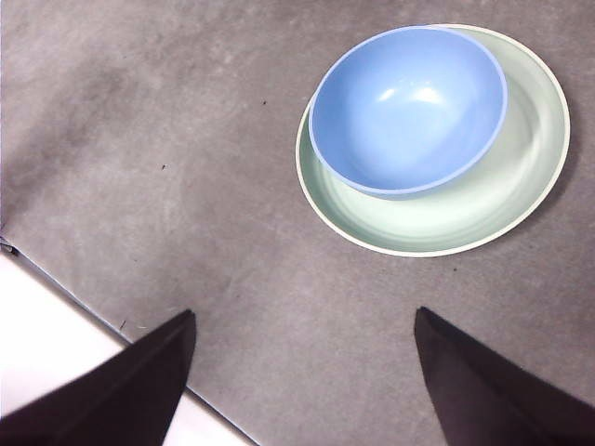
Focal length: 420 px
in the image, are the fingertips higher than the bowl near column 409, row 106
No.

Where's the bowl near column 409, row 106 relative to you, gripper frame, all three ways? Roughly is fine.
Roughly 9 cm to the right, 3 cm up and 27 cm forward.

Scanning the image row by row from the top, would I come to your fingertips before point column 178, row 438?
Yes.

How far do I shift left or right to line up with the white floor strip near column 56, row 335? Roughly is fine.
Approximately 23 cm to the left.

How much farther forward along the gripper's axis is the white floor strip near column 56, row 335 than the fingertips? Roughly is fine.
About 23 cm along the axis.

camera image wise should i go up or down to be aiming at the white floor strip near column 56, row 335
Move the hand down.

